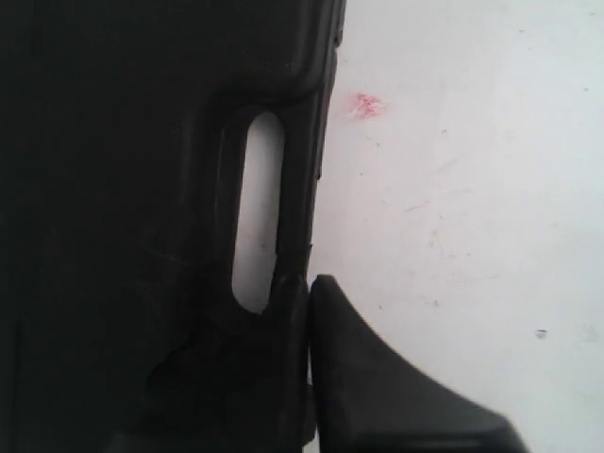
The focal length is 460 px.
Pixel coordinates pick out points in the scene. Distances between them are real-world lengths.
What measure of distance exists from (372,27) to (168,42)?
0.304ft

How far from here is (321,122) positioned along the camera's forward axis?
190 millimetres

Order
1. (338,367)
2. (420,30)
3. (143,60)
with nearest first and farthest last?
1. (338,367)
2. (143,60)
3. (420,30)

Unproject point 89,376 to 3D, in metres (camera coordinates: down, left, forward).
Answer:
(0.069, 0.087, 0.193)

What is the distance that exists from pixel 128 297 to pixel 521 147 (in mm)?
177

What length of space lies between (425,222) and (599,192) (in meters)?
0.073

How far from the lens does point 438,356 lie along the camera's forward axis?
0.725 feet

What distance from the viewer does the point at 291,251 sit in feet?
0.625

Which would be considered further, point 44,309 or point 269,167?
point 269,167

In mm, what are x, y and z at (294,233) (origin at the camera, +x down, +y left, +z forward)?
(11, 2, 189)

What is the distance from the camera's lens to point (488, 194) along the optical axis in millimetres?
210

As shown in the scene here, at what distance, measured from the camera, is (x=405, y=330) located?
0.223 m

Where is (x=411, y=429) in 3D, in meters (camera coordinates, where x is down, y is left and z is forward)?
(0.025, -0.012, 0.053)

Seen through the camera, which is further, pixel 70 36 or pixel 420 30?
pixel 420 30

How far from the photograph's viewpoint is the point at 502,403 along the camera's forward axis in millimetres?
217

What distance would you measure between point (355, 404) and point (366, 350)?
0.019 meters

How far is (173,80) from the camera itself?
0.576 ft

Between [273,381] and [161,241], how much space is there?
0.124m

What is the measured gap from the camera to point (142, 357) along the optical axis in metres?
0.187

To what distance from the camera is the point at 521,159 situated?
206 millimetres

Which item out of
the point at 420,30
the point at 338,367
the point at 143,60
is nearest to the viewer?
the point at 338,367

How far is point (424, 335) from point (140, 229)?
13.7 cm

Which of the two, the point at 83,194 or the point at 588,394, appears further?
the point at 588,394
